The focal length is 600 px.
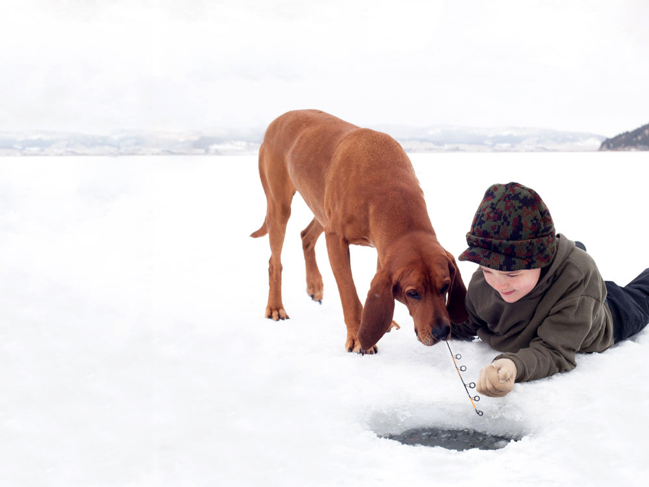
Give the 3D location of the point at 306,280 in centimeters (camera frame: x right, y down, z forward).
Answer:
(-12, 26, 415)

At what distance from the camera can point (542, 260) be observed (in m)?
2.49

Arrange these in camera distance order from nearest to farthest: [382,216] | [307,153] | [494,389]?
[494,389] < [382,216] < [307,153]

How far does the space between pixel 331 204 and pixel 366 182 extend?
30 centimetres

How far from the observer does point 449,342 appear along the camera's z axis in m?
3.07

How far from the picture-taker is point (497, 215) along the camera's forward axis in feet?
8.04

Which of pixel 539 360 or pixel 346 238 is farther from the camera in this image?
pixel 346 238

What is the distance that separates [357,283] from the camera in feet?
14.3

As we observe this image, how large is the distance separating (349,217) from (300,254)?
246cm

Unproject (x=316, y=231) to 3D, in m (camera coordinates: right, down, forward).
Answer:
(-0.05, -0.09, 4.20)

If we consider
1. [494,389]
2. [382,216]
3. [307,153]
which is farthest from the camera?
[307,153]

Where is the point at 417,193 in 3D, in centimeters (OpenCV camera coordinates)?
(46, -25, 301)

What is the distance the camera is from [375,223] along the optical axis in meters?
2.90

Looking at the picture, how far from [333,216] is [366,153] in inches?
15.0

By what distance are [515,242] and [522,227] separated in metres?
0.07

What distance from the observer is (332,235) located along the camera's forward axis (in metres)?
3.18

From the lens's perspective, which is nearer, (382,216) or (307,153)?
(382,216)

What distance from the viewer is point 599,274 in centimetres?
274

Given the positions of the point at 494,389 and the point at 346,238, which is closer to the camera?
the point at 494,389

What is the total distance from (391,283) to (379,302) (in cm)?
10

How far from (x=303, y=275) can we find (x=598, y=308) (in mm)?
2529

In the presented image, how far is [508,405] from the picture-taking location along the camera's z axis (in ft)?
7.76

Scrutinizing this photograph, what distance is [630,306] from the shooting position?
3.00 m
